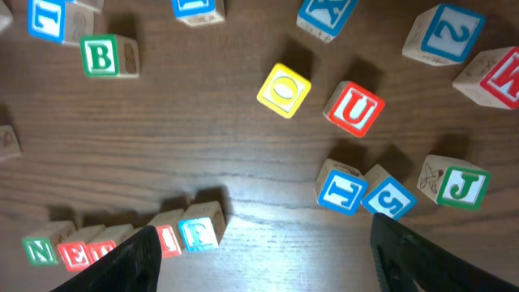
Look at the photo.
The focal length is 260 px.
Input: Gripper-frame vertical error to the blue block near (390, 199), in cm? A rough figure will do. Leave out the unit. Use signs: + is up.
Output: -5
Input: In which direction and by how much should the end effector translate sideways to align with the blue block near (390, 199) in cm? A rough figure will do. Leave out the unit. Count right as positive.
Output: 10
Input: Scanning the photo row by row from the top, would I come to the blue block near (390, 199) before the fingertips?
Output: yes
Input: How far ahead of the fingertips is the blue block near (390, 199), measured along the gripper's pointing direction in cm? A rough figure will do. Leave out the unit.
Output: 9
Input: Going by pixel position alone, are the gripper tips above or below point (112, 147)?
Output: below
